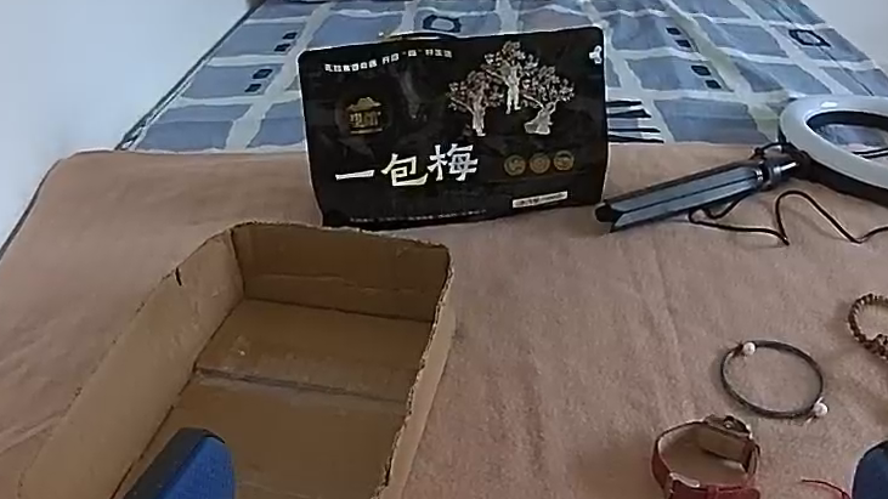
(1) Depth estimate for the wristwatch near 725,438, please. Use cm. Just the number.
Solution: 39.7
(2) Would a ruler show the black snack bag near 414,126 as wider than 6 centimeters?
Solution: Yep.
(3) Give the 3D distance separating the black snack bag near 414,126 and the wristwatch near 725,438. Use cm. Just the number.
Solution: 32.5
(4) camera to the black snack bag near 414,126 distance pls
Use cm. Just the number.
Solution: 56.5
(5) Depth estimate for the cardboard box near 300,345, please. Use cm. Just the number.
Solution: 46.2
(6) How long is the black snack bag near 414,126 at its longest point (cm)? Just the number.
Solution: 23.4
